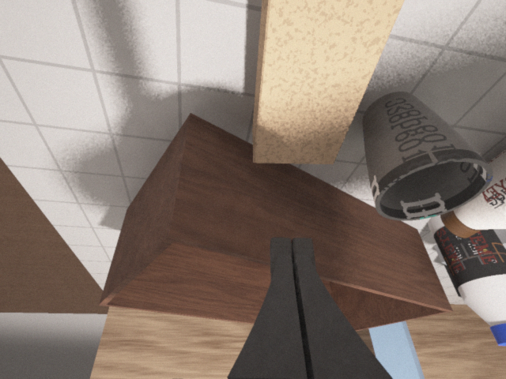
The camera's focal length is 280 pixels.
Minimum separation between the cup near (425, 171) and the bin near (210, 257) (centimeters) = 4.6
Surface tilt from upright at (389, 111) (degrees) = 11
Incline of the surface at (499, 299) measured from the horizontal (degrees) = 64
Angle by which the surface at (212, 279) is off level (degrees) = 90
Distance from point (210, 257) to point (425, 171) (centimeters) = 20.6
